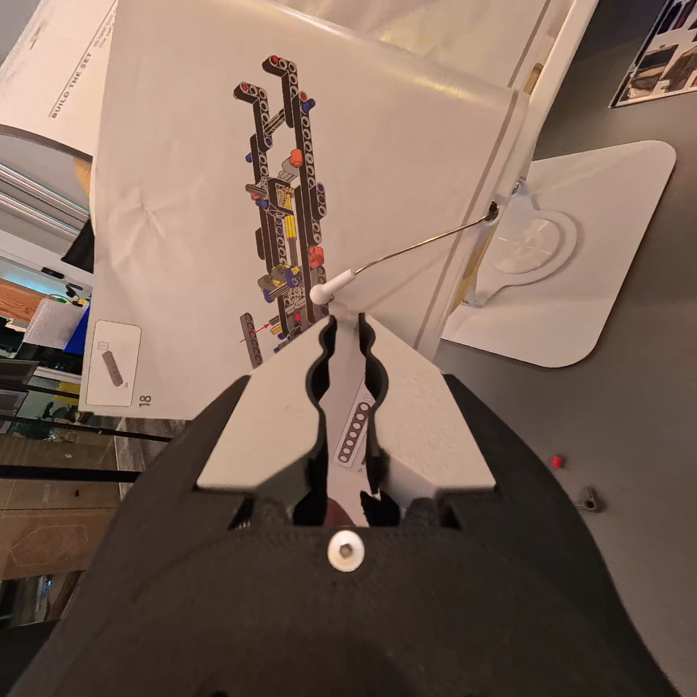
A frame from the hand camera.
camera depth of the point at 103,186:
6 inches
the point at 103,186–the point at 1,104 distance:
5 inches
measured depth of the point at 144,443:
110 inches
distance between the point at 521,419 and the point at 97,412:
13 inches
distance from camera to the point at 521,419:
10 inches
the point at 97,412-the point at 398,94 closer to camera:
The point at 398,94
